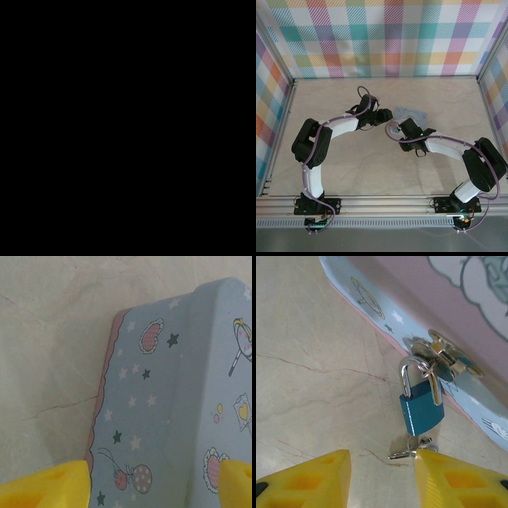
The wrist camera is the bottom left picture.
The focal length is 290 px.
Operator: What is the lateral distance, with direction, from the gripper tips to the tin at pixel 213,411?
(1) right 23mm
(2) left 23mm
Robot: 1
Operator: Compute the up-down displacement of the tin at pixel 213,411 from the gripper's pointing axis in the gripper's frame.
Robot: up 11mm
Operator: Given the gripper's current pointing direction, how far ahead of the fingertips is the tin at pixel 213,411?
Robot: 21mm
